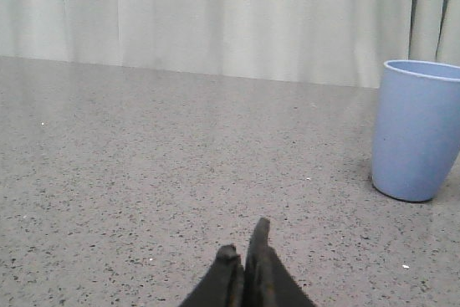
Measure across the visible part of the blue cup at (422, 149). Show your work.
True size ≈ 12.2 cm
Edge pixels: (413, 201), (438, 62)
Size in the image = √((438 - 413)² + (201 - 62)²) = 141 px
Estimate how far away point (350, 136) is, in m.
0.499
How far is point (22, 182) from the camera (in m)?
0.324
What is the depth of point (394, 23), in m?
0.722
